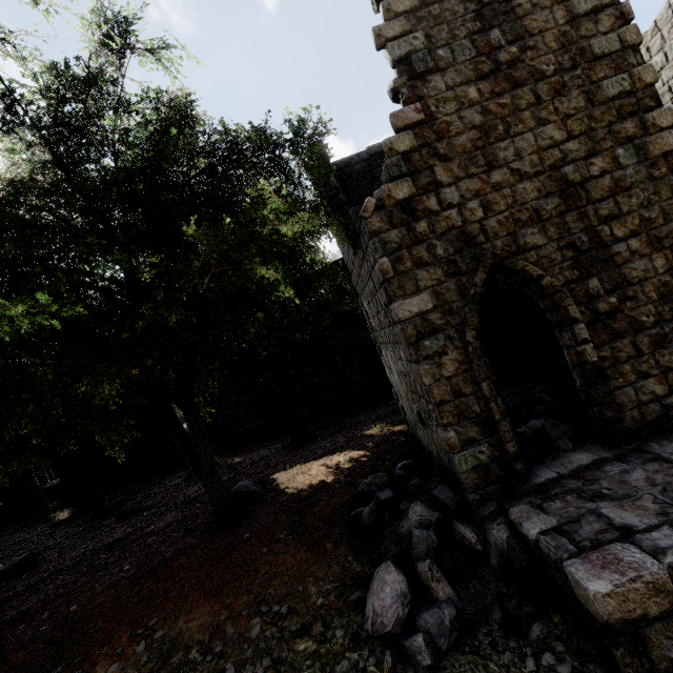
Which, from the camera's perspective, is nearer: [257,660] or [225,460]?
[257,660]

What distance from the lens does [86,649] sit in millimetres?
6137

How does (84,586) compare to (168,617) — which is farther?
(84,586)

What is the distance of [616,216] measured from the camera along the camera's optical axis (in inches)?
243

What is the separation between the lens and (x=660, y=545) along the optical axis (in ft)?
13.1

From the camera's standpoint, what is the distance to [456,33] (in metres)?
6.32

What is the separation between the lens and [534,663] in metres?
4.20

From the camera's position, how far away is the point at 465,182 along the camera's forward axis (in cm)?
623

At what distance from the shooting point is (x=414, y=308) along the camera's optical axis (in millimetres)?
6137

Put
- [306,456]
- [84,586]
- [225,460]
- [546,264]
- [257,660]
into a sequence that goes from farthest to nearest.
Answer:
[225,460] → [306,456] → [84,586] → [546,264] → [257,660]

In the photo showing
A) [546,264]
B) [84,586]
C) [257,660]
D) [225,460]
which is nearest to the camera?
[257,660]

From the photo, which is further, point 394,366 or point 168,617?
point 394,366

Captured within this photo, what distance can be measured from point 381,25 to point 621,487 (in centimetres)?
894

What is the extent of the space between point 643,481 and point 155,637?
8.51 m

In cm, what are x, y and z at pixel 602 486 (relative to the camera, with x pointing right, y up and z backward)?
(424, -239, -537)

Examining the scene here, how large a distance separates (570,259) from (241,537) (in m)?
9.17

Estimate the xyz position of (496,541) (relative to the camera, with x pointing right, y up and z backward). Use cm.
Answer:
(255, -326, -536)

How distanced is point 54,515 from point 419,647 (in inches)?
749

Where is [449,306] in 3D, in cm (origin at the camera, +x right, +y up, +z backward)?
(207, 55, -616)

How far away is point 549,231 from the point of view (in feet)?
20.3

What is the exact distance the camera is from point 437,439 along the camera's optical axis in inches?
264

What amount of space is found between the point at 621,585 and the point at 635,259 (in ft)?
17.5

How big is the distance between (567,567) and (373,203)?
608cm
